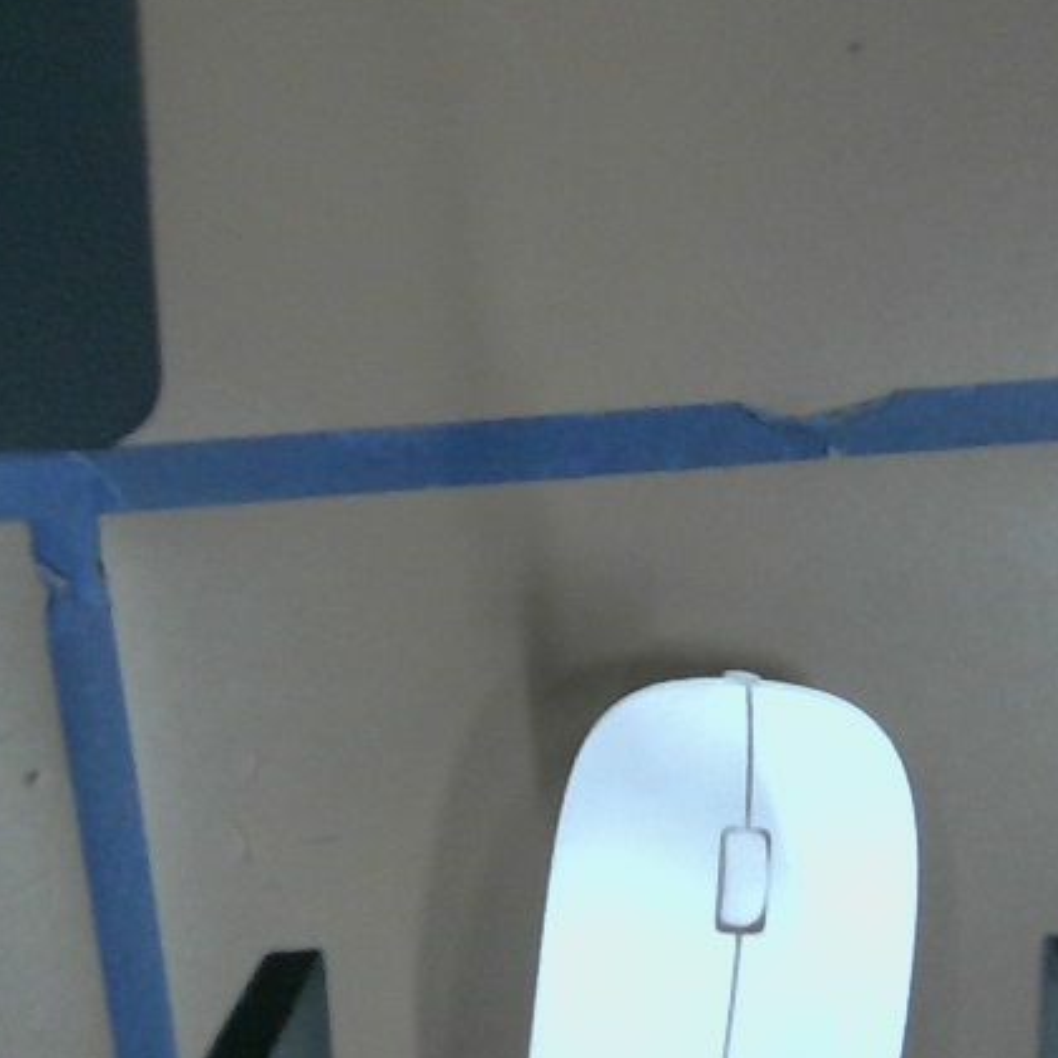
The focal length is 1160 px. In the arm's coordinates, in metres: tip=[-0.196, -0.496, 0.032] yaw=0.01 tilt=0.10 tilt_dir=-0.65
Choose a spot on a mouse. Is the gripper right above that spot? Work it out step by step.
Mouse: pixel (731, 898)
Where the gripper would land: (666, 934)
Gap right in the image: about 0.010 m
Gap up in the image: about 0.005 m
Image right, in the arm's axes = (cos(yaw), sin(yaw)) = (cos(0.01), sin(0.01)) = (1.000, 0.010)
Image up, in the arm's axes = (-sin(yaw), cos(yaw)) = (-0.010, 1.000)
Move = gap right * image right + gap up * image up = 0.010 * (1.000, 0.010) + 0.005 * (-0.010, 1.000) = (0.010, 0.005) m
Goal = tip + move = (-0.196, -0.496) + (0.010, 0.005) = (-0.186, -0.491) m
Length of the move = sqrt(0.010^2 + 0.005^2) = 0.011 m
Lined up (within 0.02 m)? 0.011 < 0.02, so yes
